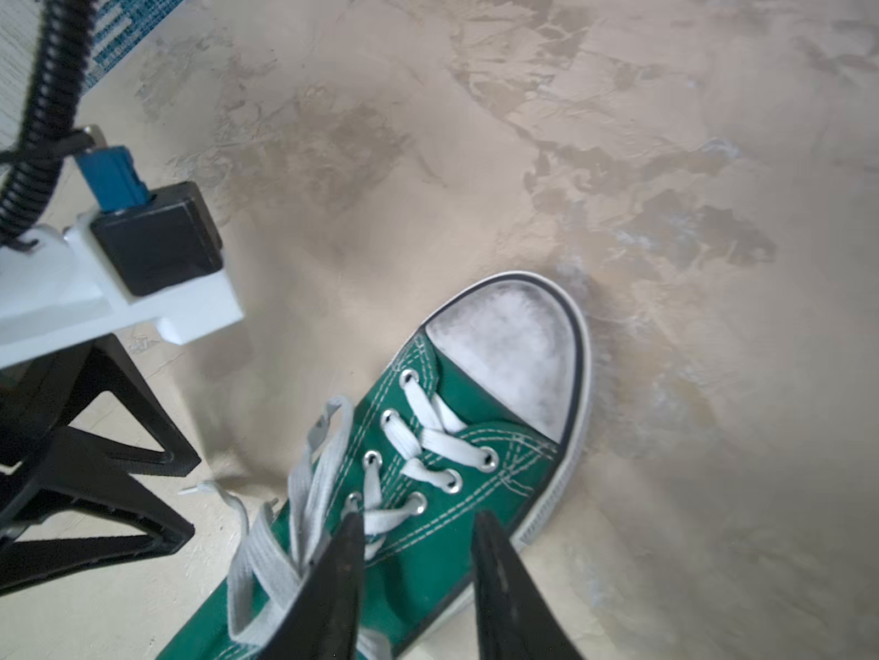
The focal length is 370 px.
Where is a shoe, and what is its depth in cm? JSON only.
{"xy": [459, 438], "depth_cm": 14.7}
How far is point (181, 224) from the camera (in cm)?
12.1
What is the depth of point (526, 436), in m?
0.143
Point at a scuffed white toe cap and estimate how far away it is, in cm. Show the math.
Pixel: (510, 331)
Endpoints: (467, 292), (581, 389)
Apparent size = √((581 - 467)² + (389 - 292)²) = 150 px
Actual size ≈ 6.0 cm
Depth = focal length · actual size / apparent size = 370 · 6.0 / 150 = 14.8 cm
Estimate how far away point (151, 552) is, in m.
0.162
